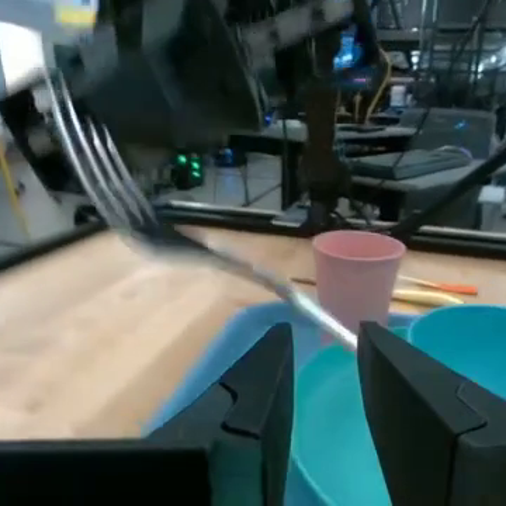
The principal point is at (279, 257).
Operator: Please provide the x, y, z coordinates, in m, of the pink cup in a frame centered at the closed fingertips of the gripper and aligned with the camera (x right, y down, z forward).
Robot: (0.059, 0.011, 0.273)
